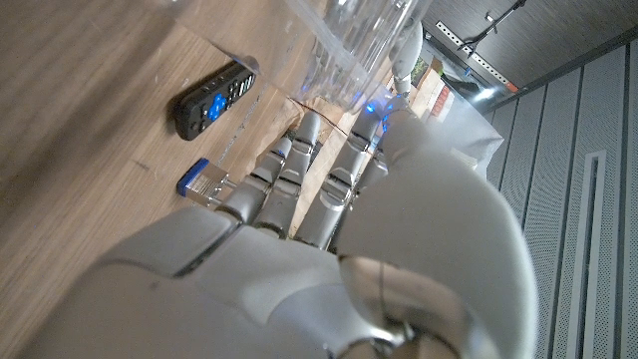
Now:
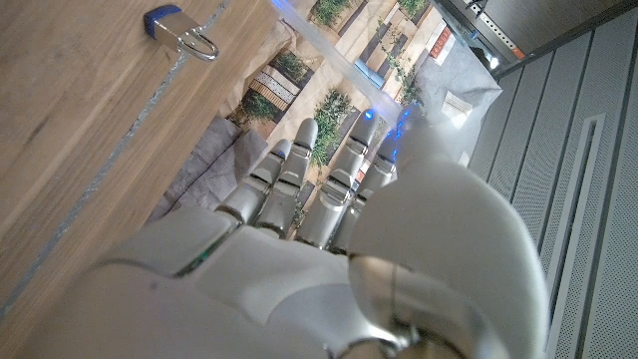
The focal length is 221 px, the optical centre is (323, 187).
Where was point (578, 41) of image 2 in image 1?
[569, 76]
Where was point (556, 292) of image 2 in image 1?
[581, 343]
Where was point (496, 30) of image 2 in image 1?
[489, 67]
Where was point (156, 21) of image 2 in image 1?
[187, 186]
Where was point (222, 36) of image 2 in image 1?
[240, 143]
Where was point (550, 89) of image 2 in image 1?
[547, 122]
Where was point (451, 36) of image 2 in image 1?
[450, 94]
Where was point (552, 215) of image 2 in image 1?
[566, 256]
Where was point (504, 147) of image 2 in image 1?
[508, 179]
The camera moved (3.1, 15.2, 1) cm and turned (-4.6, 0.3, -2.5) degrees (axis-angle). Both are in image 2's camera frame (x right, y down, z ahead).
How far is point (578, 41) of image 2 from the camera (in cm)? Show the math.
In image 1: (569, 76)
Lens distortion: small, but non-square pixels can throw off triangulation
Estimated depth ≈ 153.1 cm
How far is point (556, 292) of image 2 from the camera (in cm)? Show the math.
In image 1: (581, 343)
Lens distortion: small, but non-square pixels can throw off triangulation
Estimated depth ≈ 101.0 cm
